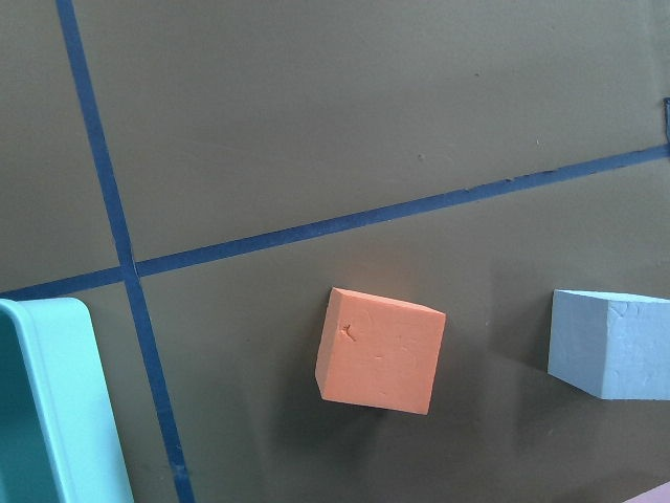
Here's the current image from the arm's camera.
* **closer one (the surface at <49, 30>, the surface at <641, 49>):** The surface at <49, 30>.
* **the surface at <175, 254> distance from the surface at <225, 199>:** 4.8 cm.
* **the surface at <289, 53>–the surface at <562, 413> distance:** 32.0 cm.
